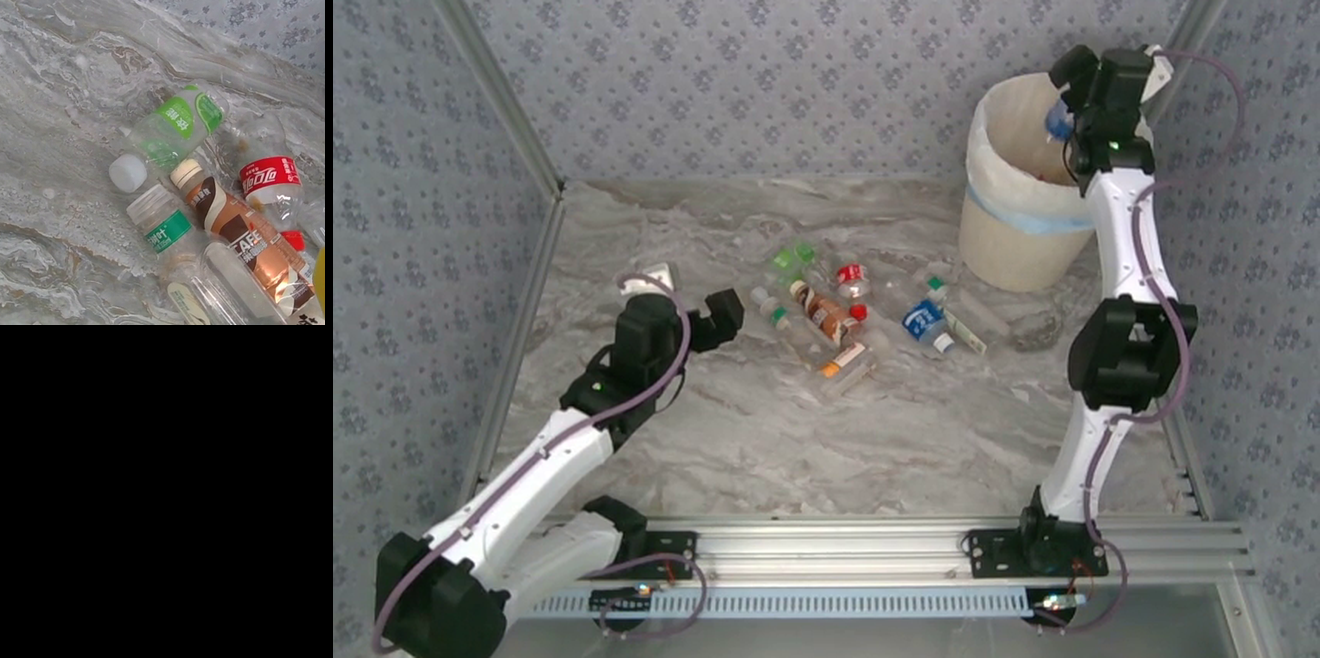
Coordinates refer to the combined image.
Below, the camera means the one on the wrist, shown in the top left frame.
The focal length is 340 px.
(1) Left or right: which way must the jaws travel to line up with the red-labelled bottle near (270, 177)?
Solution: right
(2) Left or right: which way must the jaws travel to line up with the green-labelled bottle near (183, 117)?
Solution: right
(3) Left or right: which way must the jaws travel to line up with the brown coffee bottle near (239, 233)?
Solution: right
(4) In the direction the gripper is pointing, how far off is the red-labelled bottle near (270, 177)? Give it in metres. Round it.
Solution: 0.23
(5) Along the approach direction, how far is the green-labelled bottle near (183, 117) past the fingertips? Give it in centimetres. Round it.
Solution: 25
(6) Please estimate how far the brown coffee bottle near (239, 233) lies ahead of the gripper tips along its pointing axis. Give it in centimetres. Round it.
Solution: 17
